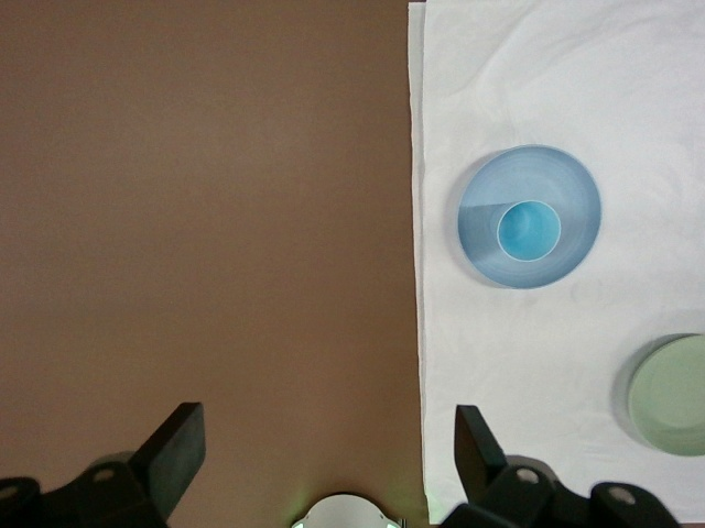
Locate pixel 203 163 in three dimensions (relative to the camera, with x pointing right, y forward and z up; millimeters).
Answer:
(-217, 604, 150)

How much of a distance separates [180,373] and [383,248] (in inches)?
14.82

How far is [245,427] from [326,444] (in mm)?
134

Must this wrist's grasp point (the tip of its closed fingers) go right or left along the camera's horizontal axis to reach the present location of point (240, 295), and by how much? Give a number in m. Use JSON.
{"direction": "left", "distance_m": 0.163}

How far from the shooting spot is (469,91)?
0.568m

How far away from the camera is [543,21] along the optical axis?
1.796ft

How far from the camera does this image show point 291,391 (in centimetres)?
66.8

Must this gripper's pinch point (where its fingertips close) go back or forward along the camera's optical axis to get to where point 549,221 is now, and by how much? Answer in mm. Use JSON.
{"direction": "forward", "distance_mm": 381}

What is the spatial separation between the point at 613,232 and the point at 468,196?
21.4 cm

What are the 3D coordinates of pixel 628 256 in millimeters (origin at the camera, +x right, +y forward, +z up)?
(390, 607, 17)

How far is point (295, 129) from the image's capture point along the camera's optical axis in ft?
1.935

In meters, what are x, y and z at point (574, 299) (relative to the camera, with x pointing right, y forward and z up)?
(0.319, 0.621, -0.045)

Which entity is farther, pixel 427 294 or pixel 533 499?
pixel 427 294

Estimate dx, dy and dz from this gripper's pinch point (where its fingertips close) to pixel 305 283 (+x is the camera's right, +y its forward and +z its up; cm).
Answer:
(-6.4, 47.0, 4.1)

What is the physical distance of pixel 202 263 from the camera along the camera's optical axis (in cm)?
63.4

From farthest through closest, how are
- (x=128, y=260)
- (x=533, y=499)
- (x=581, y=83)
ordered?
(x=128, y=260) > (x=581, y=83) > (x=533, y=499)

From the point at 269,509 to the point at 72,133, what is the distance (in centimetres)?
66.2

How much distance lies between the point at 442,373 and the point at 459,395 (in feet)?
0.149

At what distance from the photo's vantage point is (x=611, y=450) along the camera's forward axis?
2.177ft

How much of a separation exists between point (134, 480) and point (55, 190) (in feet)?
2.180

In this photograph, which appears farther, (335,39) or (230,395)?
(230,395)

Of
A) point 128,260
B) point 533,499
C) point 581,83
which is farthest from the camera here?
point 128,260

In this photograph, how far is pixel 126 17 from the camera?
56.8cm

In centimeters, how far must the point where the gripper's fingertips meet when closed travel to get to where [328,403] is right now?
52.7

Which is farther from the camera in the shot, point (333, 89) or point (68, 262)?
point (68, 262)

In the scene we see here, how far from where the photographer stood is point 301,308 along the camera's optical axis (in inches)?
25.27

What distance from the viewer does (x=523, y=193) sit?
1.935ft
